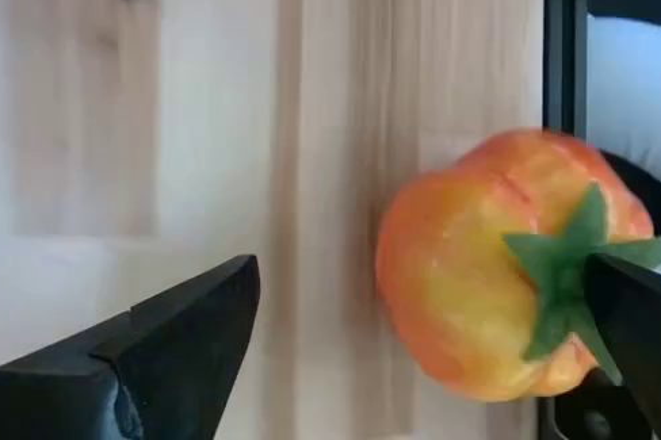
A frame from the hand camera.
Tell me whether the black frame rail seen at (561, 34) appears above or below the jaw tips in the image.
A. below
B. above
B
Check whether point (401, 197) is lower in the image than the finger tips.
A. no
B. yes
A
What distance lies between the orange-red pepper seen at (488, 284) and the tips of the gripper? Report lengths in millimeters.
16 millimeters.
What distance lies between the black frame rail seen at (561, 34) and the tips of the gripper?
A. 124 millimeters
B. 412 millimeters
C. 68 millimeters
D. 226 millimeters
A
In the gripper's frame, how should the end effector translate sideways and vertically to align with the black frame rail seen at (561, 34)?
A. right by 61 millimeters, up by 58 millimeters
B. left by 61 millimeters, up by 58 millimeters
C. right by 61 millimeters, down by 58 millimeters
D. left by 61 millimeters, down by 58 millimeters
A
